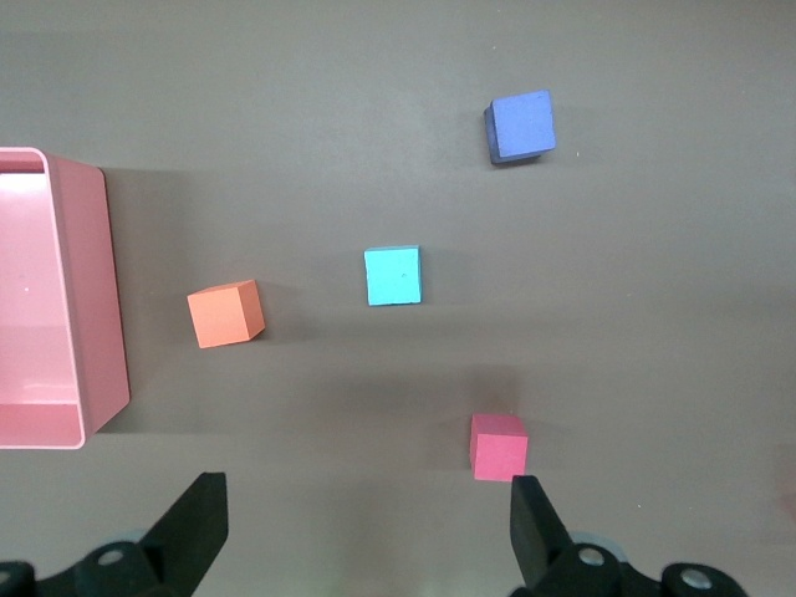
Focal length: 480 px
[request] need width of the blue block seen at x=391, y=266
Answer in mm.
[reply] 58
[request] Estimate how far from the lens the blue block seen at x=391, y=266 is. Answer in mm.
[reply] 522
